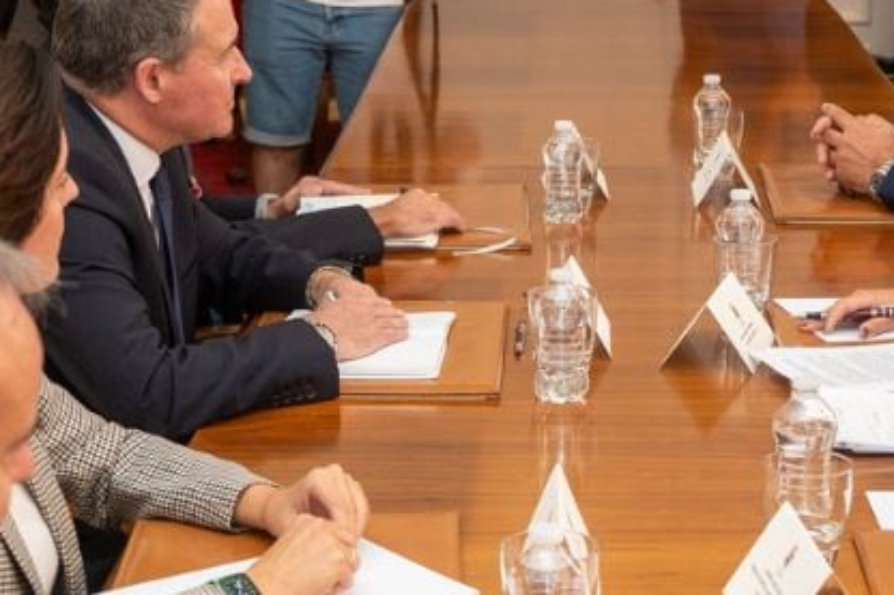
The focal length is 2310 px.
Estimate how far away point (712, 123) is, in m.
4.285
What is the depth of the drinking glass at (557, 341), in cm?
280.5
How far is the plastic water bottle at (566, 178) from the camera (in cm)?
371.3
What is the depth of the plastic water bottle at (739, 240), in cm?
335.9
